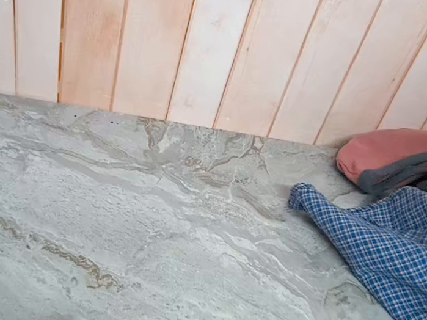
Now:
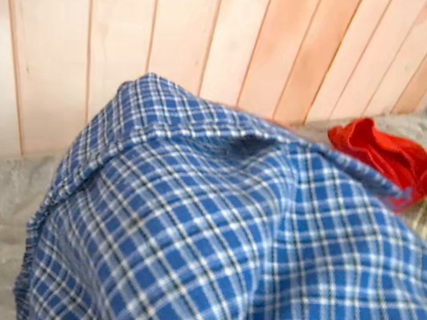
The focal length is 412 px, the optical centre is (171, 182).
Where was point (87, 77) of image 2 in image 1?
[293, 70]
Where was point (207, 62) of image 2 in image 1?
[403, 81]
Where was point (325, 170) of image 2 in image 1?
moved
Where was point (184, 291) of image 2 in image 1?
moved
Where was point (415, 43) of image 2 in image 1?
out of view
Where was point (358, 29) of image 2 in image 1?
out of view
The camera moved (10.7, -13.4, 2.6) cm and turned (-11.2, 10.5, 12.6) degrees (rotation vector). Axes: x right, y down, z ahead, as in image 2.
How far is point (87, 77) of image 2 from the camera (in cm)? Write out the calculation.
In image 1: (293, 70)
Lens distortion: small, but non-square pixels can throw off triangulation
Estimated depth ≈ 44.2 cm
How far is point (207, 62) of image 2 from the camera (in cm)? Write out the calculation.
In image 1: (403, 81)
Lens distortion: small, but non-square pixels can throw off triangulation
Estimated depth ≈ 48.4 cm
